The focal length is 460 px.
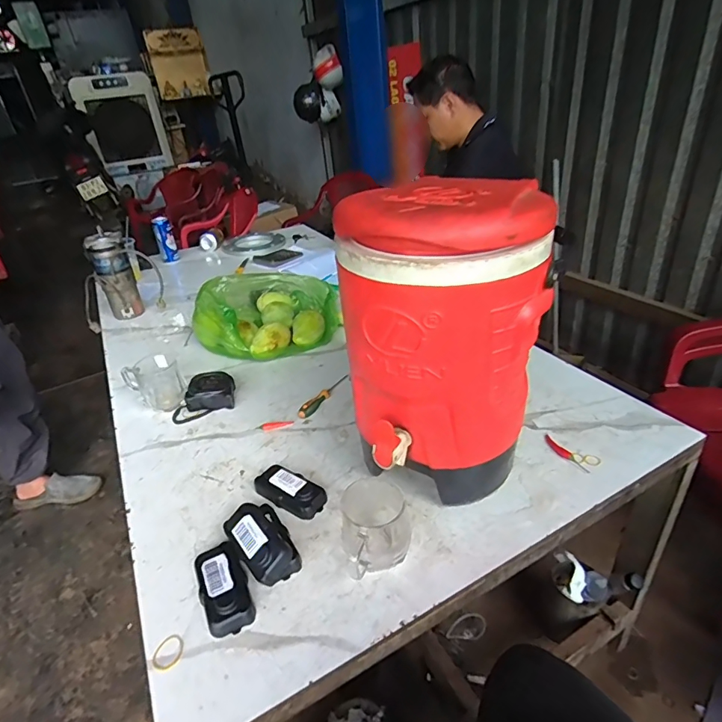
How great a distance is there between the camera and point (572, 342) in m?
1.628

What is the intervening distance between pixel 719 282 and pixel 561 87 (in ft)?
3.582

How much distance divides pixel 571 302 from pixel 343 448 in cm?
121.6

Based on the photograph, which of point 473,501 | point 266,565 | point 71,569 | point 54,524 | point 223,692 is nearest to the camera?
point 223,692

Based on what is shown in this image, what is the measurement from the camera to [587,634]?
836 mm

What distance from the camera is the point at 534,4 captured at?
1.810m

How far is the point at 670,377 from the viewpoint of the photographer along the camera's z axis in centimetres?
103.2

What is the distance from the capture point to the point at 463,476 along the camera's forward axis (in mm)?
606

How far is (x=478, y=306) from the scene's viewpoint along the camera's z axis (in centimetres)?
45.0

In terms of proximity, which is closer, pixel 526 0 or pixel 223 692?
pixel 223 692

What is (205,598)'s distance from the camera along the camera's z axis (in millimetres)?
514

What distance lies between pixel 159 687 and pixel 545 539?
17.78 inches

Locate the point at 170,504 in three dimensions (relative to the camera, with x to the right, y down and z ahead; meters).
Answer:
(-0.271, 0.204, 0.658)

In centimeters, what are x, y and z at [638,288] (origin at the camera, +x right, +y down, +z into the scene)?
(77.8, -20.4, 129.0)

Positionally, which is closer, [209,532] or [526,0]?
[209,532]

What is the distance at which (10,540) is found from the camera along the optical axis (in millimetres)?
1342

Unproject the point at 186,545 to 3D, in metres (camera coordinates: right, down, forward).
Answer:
(-0.226, 0.238, 0.596)

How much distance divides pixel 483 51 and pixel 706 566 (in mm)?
2066

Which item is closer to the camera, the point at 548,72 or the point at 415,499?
the point at 415,499

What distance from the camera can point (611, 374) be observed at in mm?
1535

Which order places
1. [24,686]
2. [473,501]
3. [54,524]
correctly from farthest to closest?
[54,524], [24,686], [473,501]

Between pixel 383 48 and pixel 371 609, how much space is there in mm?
2613

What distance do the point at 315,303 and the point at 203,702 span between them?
0.803 m
